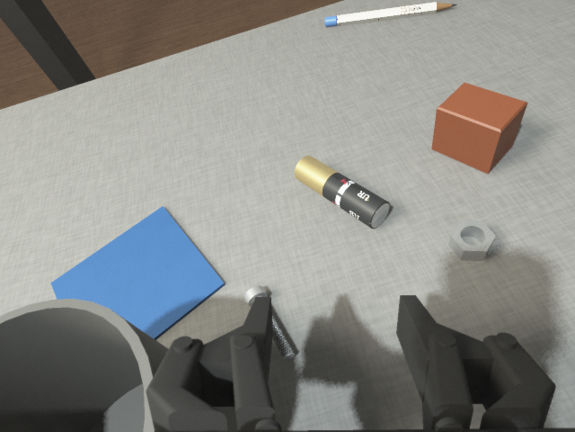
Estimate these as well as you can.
So how far is the tile near (145, 275) from the bolt near (278, 333), in centimeters? A rough figure will do. Leave out the unit.

10

So how far is the block near (477, 126) from pixel (478, 22), in centimeters? A rough figure will do. Leave out the unit.

18

So how far is the nut near (474, 232) from the pencil near (386, 13), in centimeters? A rough figure will do. Leave out the unit.

26

So how far is pixel (558, 344) from pixel (563, 58), in centimeters? A rough figure will do. Leave out the unit.

23

So how far is the battery near (342, 192) from pixel (433, 157), in centimeters? A rough figure will do. Leave out the unit.

7

So how far is pixel (460, 227) from pixel (445, 265), in centimeters? A rough figure will do. Leave out the unit.

2

What depth does the camera see the battery near (342, 192) at, in centimeters? A rough figure will do. Leave out the unit.

22

Which object has the greater depth, the pencil near (386, 13) or the block near (477, 126)?

pencil

